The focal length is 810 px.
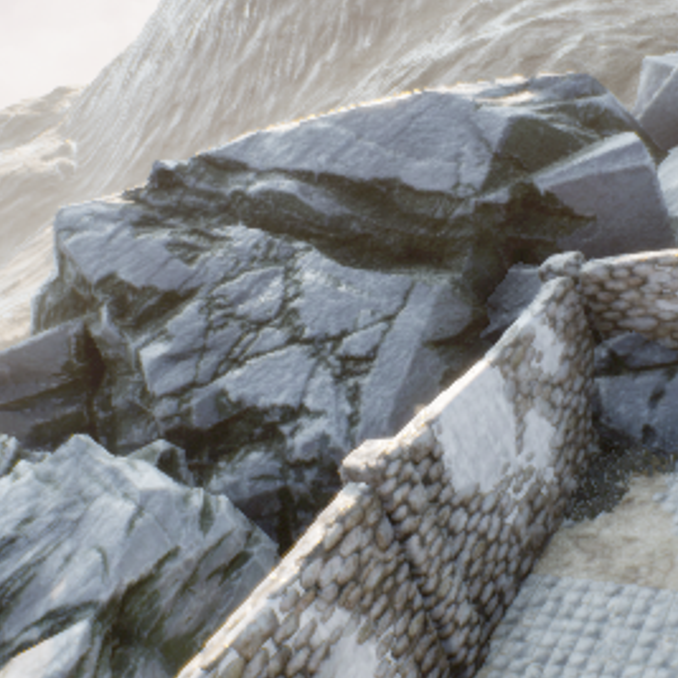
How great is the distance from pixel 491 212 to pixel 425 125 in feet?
10.8

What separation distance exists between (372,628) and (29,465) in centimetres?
806

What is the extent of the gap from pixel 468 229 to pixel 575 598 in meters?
7.69

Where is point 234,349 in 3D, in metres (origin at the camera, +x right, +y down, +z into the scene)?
(-1.94, 0.06, 16.21)

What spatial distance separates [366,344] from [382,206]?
14.1 feet

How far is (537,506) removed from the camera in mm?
12773

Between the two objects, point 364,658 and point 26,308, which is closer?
point 364,658

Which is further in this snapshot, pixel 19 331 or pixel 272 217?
pixel 19 331

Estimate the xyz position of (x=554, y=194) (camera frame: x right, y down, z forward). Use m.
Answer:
(4.46, -3.02, 16.06)

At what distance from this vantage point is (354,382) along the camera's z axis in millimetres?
14691

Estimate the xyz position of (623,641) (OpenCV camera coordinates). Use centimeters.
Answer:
(360, 367, 1058)

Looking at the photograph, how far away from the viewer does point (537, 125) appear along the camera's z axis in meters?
18.1

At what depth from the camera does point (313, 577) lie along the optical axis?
9.55 m

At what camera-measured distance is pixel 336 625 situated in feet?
32.0

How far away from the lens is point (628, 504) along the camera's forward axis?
12.9 m

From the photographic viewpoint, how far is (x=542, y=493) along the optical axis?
1290cm

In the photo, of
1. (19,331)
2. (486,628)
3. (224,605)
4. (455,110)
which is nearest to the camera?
(486,628)

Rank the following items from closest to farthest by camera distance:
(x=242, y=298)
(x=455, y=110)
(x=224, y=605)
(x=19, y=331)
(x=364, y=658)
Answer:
(x=364, y=658) → (x=224, y=605) → (x=242, y=298) → (x=455, y=110) → (x=19, y=331)

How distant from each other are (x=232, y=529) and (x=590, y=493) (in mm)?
5736

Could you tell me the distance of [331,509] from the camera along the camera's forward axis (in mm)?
10205

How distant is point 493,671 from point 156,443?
26.2 ft

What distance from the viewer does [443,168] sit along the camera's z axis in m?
17.5

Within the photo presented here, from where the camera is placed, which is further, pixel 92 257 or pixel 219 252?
pixel 92 257
